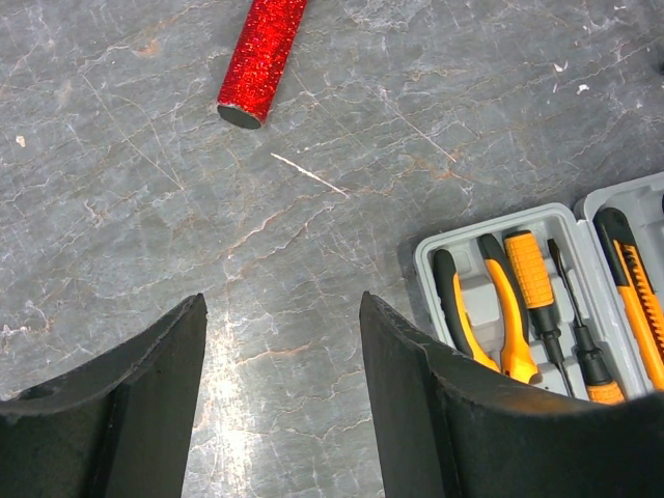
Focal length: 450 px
Does dragging the orange-and-black knife at column 659, row 353 rightward take it away from the middle of the image?
Yes.
A gripper heading camera-right to come level with the orange-and-black knife at column 659, row 353 halts here. Which error is this, stopped short or overshot?
Stopped short.
